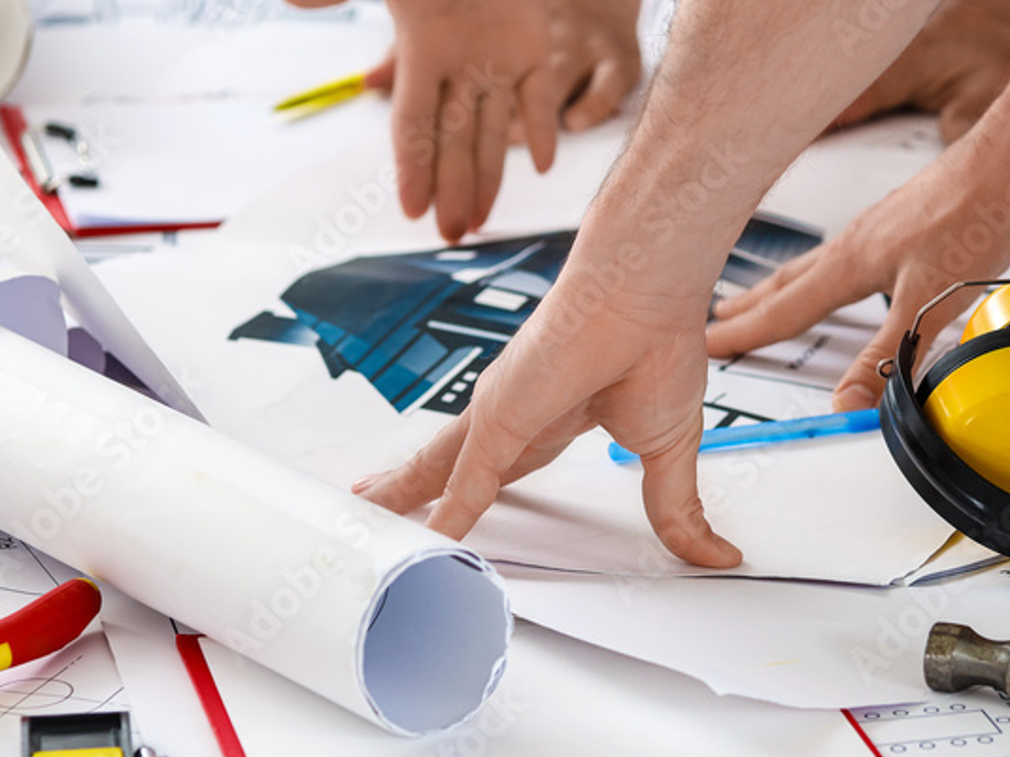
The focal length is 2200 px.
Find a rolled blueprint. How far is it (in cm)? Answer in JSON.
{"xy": [210, 531], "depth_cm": 97.7}
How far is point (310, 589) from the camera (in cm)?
94.7
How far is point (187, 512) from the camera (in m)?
0.985
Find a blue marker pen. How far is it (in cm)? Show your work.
Pixel: (773, 433)
Endpoints: (608, 455), (876, 418)
Span in the image = √((876 - 608)² + (455 - 418)²) = 271 px
Physical span ≈ 14.9 cm
Depth = focal length × physical span / span in the image = 2200 × 14.9 / 271 = 121.0 cm
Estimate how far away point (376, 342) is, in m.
1.285
